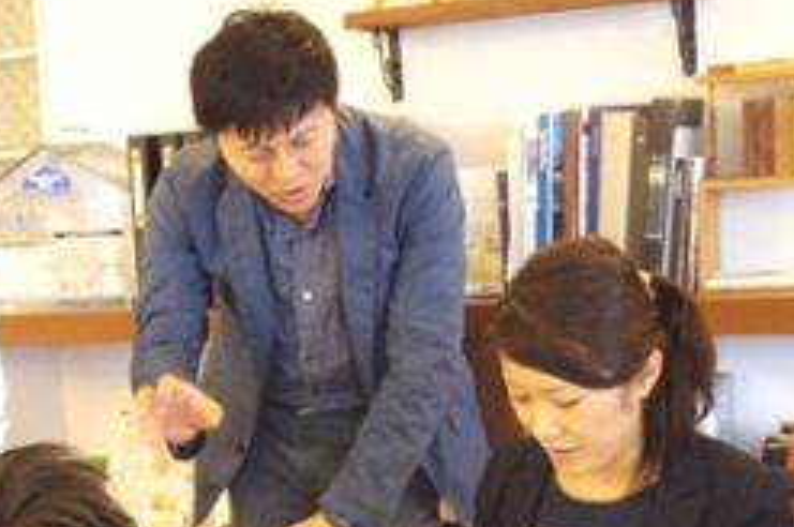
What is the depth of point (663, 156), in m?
2.777
